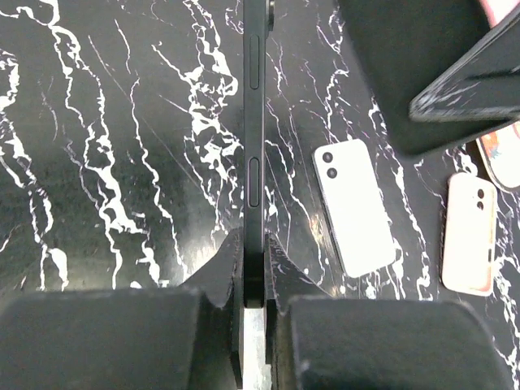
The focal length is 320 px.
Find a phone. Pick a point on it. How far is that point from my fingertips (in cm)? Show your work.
Where the fingertips would meet: at (257, 239), depth ~ 14.9 cm
Phone: at (356, 213), depth ~ 35.3 cm
Forward = object depth - fingertip depth = 35.3 - 14.9 = 20.4 cm
Right of the fingertips ~ 10.8 cm
Down from the fingertips ~ -0.2 cm
Total distance = sqrt(forward**2 + right**2 + down**2) = sqrt(20.4**2 + 10.8**2 + (-0.2)**2) = 23.1 cm
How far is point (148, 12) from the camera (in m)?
0.308
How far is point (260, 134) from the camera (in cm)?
11.6
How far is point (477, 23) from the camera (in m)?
0.178
